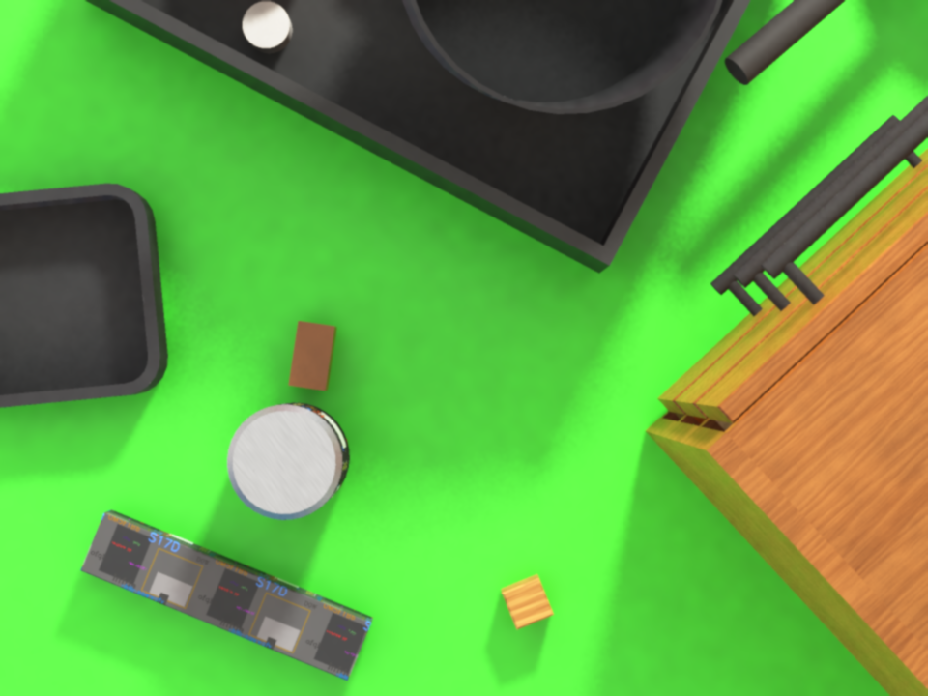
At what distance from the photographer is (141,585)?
162.5 cm

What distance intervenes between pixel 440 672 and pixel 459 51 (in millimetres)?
424

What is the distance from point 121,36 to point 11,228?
0.499 ft

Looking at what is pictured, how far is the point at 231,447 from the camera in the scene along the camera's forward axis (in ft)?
5.10

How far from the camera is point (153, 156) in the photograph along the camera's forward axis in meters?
1.66

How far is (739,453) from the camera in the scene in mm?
1240

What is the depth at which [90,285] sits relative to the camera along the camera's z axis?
1.66 metres

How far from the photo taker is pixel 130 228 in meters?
1.66

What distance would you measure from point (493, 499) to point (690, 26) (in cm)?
36.0

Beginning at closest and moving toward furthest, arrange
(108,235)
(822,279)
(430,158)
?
(822,279) → (430,158) → (108,235)

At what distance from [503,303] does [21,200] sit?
33.2 centimetres

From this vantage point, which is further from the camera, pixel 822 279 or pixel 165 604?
pixel 165 604

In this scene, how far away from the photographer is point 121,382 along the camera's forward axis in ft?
5.44

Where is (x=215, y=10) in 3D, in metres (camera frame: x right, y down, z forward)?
(-0.171, -0.232, 1.662)

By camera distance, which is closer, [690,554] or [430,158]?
[430,158]

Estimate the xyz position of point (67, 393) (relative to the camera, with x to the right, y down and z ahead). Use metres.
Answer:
(-0.265, 0.031, 1.618)

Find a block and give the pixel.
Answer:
(527, 601)

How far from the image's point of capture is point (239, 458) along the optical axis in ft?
5.09
